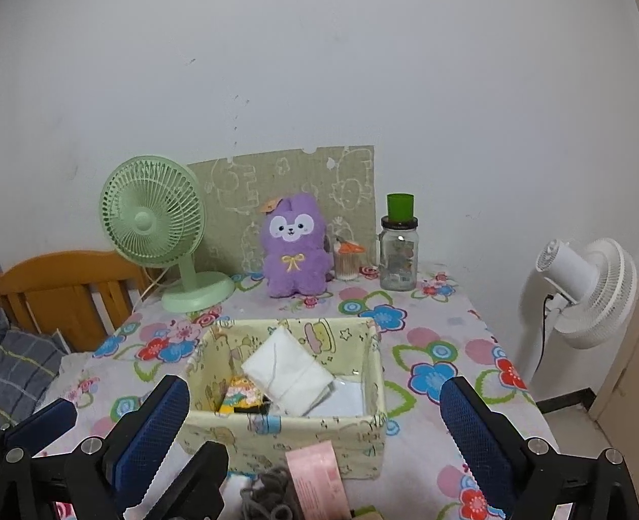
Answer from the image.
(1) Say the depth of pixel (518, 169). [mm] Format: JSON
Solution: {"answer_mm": 642}
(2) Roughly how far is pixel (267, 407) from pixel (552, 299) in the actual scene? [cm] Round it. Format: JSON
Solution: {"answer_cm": 68}
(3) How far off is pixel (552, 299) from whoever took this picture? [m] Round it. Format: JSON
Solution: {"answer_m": 0.60}
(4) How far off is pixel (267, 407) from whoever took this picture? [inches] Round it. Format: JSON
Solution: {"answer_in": 13}
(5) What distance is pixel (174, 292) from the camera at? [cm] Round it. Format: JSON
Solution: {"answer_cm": 64}
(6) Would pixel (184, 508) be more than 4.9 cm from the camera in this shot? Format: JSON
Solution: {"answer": true}
